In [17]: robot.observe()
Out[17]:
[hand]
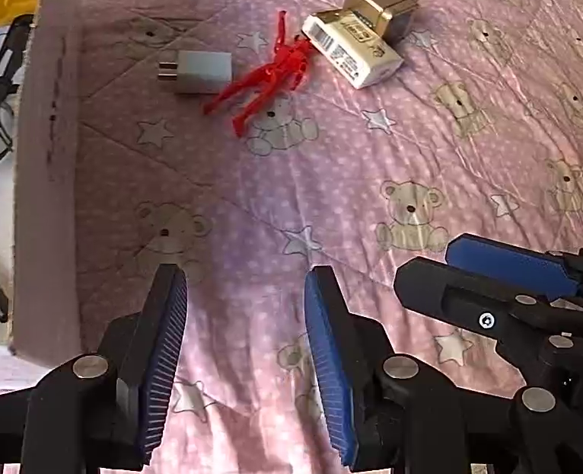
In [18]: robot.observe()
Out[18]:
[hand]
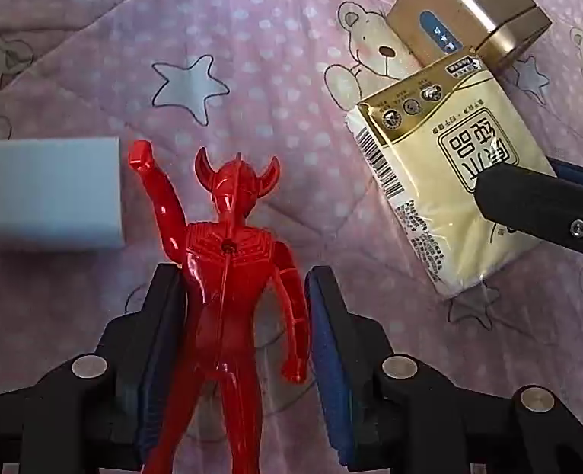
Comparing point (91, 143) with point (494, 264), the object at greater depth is point (494, 264).
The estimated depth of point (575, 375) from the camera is 0.174 m.
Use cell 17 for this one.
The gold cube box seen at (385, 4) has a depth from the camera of 0.367 m.
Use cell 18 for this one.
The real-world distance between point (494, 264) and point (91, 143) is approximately 0.134 m.
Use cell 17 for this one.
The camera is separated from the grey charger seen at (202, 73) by 0.332 m.
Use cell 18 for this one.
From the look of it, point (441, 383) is 0.081 m from the camera.
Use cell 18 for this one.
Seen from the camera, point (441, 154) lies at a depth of 0.147 m.
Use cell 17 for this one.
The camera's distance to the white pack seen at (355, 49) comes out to 0.354 m.
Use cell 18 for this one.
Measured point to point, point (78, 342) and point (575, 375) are 0.196 m apart.
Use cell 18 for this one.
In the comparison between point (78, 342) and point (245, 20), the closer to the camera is point (78, 342).
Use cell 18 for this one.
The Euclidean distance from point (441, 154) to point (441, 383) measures 0.087 m.
